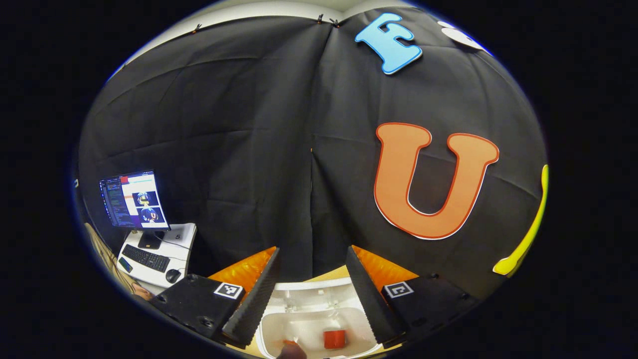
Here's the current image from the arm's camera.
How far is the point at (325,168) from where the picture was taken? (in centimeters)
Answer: The estimated depth of the point at (325,168) from the camera is 56.4 centimeters.
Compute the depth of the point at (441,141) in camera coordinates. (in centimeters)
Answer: The point at (441,141) sits 26.5 centimeters from the camera.
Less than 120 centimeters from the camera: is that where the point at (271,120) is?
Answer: yes
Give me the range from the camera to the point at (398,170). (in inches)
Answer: From the viewpoint of this photo, the point at (398,170) is 14.8 inches away.
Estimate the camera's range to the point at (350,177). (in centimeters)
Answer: Measured from the camera, the point at (350,177) is 49.5 centimeters away.
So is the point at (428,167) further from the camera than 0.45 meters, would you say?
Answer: no
